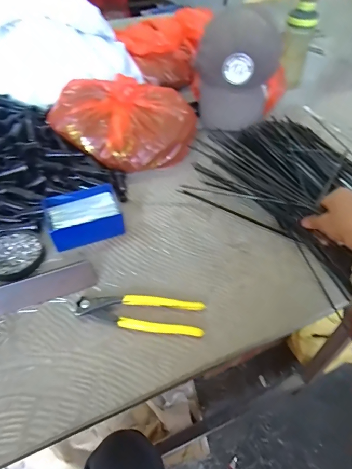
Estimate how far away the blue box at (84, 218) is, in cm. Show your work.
Edges: (47, 227), (120, 209)
Physical size across the view ~ 11.6 cm
Size in pixels = sqrt((120 - 47)**2 + (227 - 209)**2) = 75 px
Focal length ~ 330 px
Distance from the camera = focal length * physical size / size in pixels = 330 * 11.6 / 75 = 51.0 cm
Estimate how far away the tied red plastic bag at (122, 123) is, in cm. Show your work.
Edges: (54, 104), (192, 142)
Physical size across the view ~ 27.1 cm
Size in pixels = sqrt((192 - 54)**2 + (142 - 104)**2) = 143 px
Distance from the camera = focal length * physical size / size in pixels = 330 * 27.1 / 143 = 62.5 cm
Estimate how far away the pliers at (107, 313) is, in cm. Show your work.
Edges: (74, 314), (201, 328)
Physical size across the view ~ 16.0 cm
Size in pixels = sqrt((201 - 74)**2 + (328 - 314)**2) = 128 px
Distance from the camera = focal length * physical size / size in pixels = 330 * 16.0 / 128 = 41.2 cm
